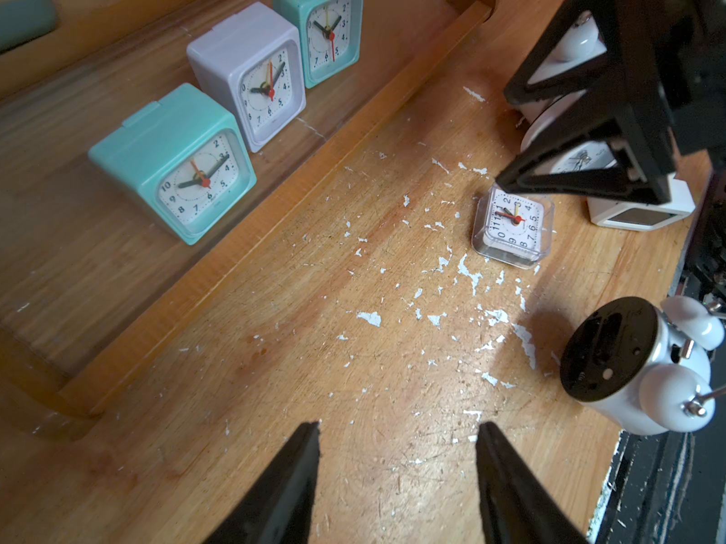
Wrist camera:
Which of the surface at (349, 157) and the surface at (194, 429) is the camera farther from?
surface at (349, 157)
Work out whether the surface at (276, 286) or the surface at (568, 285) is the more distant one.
surface at (568, 285)
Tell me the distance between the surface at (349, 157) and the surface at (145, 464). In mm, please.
224
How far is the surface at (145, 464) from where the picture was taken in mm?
188
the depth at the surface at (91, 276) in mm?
205
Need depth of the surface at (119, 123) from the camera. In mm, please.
231
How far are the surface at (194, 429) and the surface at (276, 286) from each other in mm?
92
